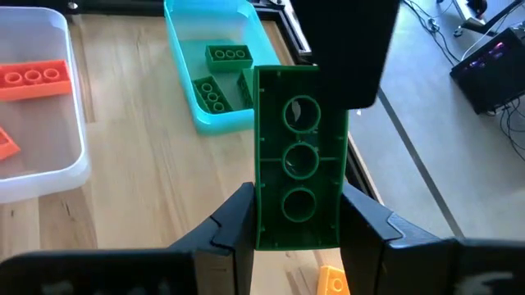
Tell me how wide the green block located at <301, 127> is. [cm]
3.1 cm
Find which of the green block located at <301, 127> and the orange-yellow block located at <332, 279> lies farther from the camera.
the orange-yellow block
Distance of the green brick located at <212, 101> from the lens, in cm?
34.7 cm
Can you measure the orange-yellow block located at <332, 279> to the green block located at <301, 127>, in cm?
26.9 cm
